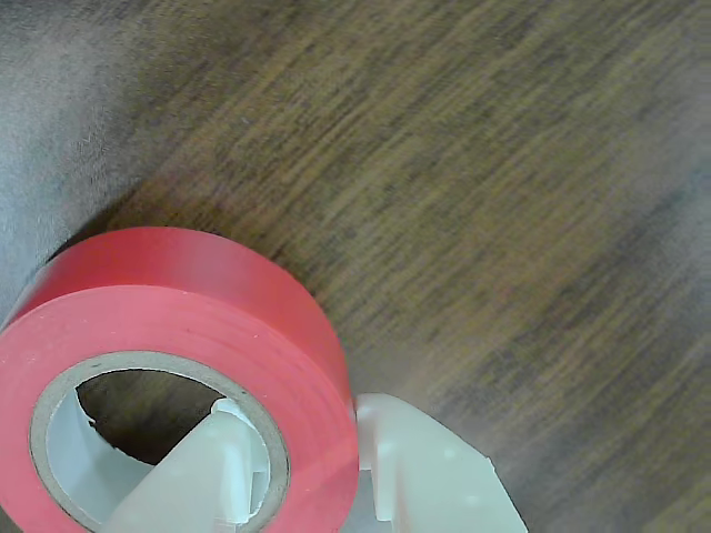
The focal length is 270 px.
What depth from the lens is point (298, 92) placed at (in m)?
0.106

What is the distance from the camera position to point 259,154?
0.108 m

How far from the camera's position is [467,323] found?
0.423 ft

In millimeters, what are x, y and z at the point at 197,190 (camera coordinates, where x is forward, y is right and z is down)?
(109, -60, -30)

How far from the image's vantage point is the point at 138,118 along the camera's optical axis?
0.102m

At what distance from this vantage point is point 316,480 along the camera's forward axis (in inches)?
3.85

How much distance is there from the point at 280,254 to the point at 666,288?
0.190 metres

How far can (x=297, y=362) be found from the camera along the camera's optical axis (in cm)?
8.8

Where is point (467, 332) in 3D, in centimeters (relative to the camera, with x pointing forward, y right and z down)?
(12.9, 5.7, 3.1)

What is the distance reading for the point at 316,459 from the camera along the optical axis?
96 mm

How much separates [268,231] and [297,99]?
53 millimetres

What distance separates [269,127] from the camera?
4.22 inches

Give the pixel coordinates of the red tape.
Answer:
(188, 322)
